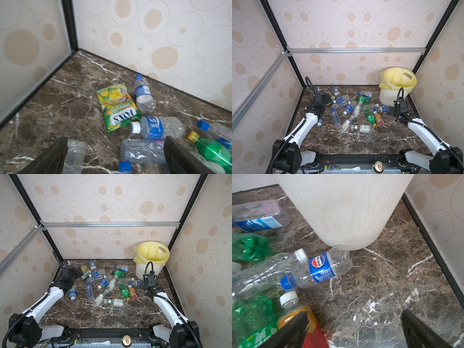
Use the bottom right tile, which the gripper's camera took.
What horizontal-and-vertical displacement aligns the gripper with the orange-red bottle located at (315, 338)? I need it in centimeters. left 7.0 cm, down 10.8 cm
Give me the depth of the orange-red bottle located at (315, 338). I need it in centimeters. approx. 17.4 cm
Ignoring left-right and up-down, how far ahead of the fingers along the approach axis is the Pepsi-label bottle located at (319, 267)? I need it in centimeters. approx. 11.0 cm
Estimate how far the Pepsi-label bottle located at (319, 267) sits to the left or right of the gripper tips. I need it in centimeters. left 6.9 cm
